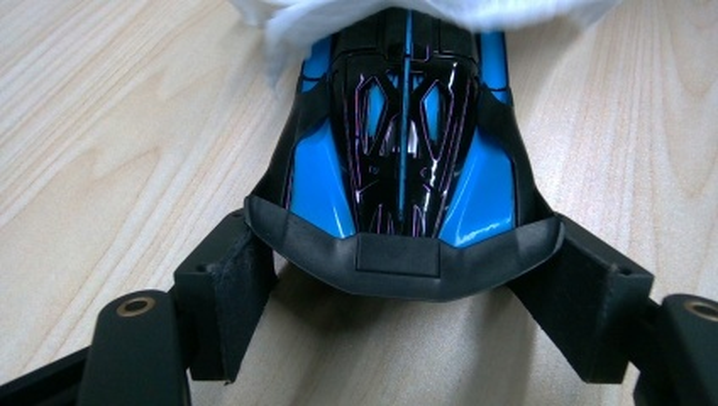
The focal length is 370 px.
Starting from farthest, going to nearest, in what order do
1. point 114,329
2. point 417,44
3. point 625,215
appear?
point 625,215 > point 417,44 > point 114,329

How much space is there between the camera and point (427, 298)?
65 mm

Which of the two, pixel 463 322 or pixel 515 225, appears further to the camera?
pixel 463 322

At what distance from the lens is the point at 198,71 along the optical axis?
144 mm

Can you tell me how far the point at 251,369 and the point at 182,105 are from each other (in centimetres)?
9.8

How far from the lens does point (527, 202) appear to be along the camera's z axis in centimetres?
7.7

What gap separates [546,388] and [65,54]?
209 millimetres

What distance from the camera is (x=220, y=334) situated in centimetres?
6.6

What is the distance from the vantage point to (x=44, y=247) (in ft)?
0.38

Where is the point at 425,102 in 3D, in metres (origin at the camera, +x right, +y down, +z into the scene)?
(0.015, -0.023, 0.083)

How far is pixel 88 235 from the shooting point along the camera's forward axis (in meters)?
0.12

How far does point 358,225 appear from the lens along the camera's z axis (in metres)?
0.07

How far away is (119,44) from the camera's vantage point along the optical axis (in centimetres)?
15.2

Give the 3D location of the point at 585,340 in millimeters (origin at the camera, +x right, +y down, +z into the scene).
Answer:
(42, 26, 69)

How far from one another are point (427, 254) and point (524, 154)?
3.4cm

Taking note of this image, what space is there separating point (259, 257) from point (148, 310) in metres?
0.03

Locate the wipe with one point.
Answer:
(441, 14)

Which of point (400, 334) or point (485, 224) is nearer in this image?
point (485, 224)
